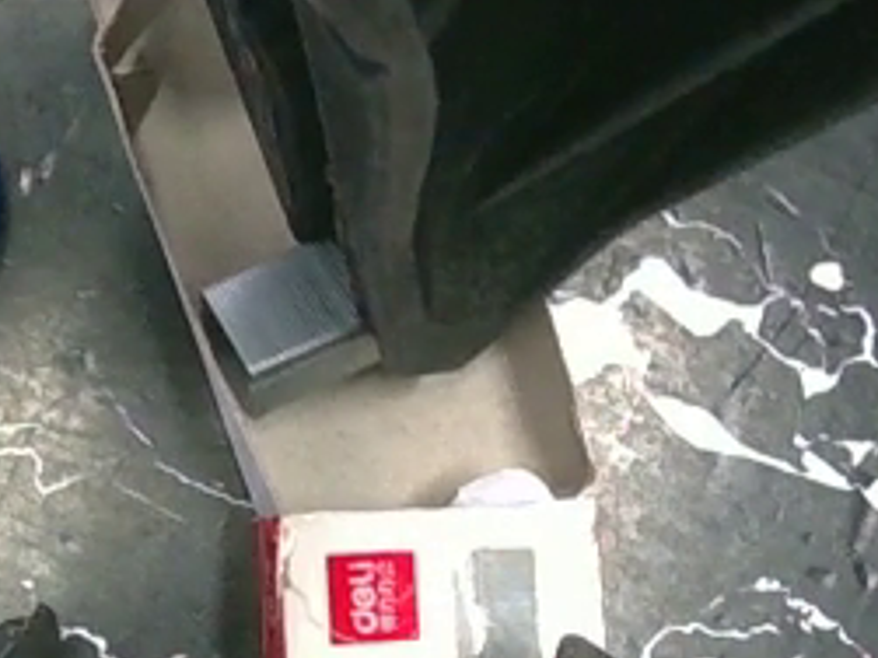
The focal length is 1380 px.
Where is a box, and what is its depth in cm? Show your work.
Pixel: (418, 610)
Edge pixels: (260, 541), (590, 480)
Size in the image = sqrt((590 - 260)^2 + (541 - 480)^2) = 336 px
Physical size: about 4.1 cm
Depth = focal length * physical size / size in the image = 1380 * 4.1 / 336 = 16.8 cm
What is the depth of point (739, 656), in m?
0.175
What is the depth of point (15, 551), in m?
0.164
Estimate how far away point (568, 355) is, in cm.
17.4
